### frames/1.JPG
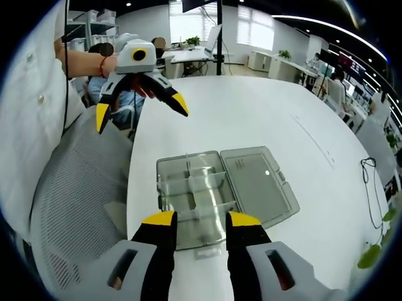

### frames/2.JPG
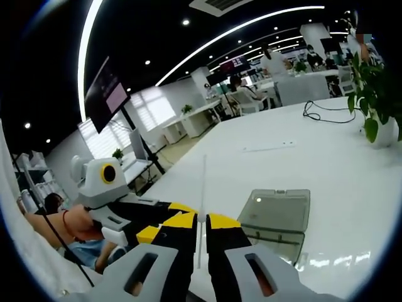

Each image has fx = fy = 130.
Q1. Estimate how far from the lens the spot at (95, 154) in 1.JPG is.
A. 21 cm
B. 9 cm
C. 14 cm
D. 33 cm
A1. A

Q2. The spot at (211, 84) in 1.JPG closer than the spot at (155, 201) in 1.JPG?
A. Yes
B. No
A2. B

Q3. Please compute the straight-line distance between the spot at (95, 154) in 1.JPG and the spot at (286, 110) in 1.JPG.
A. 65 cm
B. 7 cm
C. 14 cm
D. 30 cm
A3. A

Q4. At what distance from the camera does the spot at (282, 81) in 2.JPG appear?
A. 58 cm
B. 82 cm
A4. B

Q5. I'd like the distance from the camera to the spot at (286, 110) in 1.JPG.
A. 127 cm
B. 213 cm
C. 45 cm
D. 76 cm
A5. C

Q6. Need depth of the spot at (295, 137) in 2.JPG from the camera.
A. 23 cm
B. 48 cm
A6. B

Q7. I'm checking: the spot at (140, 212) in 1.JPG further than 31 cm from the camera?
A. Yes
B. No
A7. B

